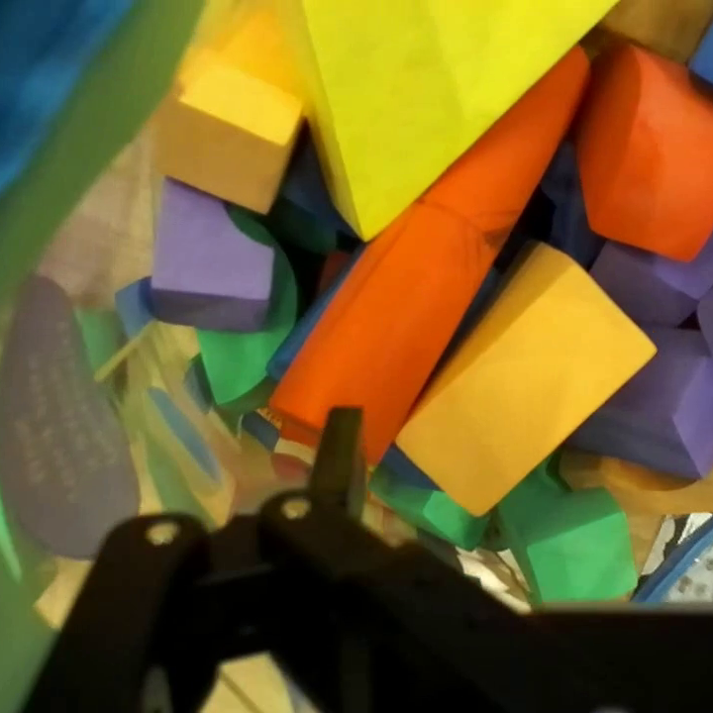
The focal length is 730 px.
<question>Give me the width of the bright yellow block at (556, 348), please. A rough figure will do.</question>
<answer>Around 4 centimetres across.</answer>
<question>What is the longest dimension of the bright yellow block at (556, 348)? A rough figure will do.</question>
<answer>around 7 centimetres</answer>
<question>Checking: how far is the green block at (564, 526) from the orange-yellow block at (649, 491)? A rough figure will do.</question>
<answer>Best guess: 5 centimetres.</answer>
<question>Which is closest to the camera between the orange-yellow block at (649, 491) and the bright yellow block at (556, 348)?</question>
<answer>That would be the bright yellow block.</answer>
